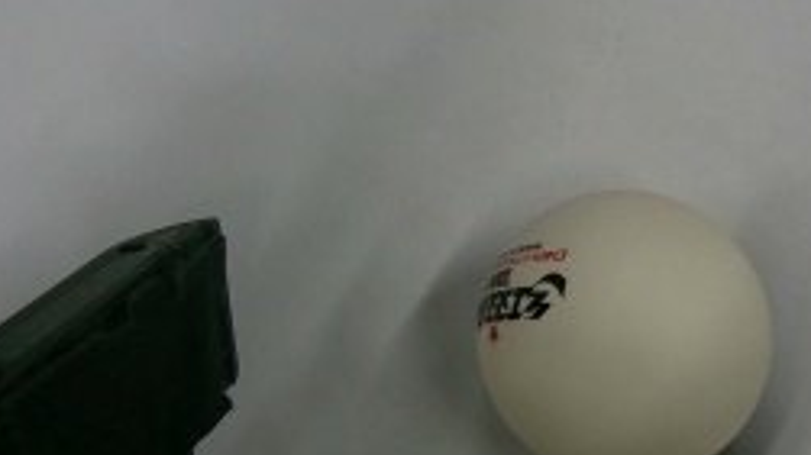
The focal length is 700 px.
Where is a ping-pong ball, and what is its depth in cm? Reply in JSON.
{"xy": [621, 311], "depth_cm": 8.3}
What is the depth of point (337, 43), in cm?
13.0
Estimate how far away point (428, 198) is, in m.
0.12
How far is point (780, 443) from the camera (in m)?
0.12
